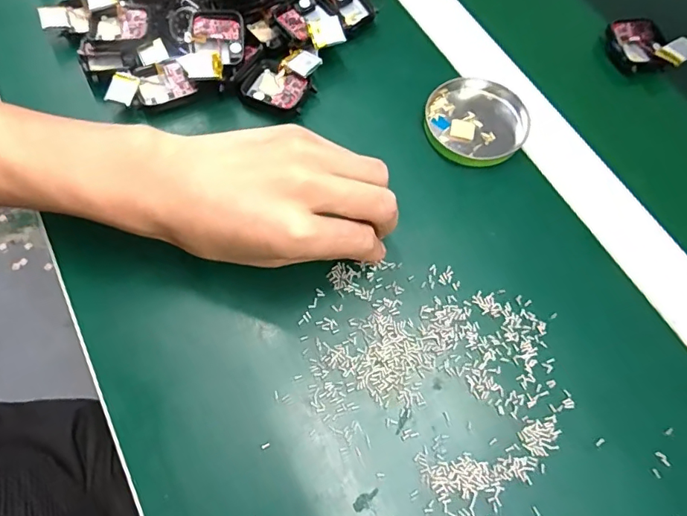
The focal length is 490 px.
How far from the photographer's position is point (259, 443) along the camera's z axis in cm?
24.2

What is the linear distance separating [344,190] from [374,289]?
75 millimetres

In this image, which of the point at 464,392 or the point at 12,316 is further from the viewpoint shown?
the point at 12,316

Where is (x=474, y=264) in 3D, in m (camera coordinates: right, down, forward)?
(0.076, 0.005, 0.294)

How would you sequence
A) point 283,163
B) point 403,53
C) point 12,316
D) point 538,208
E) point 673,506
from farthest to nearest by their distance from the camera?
point 12,316 > point 403,53 > point 538,208 > point 673,506 > point 283,163

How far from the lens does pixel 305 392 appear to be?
25.5 centimetres

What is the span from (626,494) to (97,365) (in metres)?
0.28

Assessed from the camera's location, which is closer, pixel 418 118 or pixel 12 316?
pixel 418 118

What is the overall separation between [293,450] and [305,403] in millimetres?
24

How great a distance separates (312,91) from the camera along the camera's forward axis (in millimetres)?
336

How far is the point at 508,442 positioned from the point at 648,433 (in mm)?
73

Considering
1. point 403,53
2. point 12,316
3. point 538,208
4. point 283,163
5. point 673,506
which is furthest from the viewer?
point 12,316

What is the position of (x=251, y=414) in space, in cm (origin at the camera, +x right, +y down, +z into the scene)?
(-4.8, 8.2, 24.8)

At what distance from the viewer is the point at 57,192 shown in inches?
9.11

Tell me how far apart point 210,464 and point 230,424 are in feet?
0.07

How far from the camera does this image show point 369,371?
0.858 ft

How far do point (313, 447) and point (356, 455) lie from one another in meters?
0.02

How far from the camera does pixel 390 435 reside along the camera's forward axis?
0.25m

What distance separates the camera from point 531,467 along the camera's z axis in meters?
0.25

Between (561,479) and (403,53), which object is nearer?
(561,479)

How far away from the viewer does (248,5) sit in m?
0.34

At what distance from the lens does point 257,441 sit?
0.796 ft

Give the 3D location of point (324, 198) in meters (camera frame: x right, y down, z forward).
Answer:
(-0.009, -0.027, 0.224)
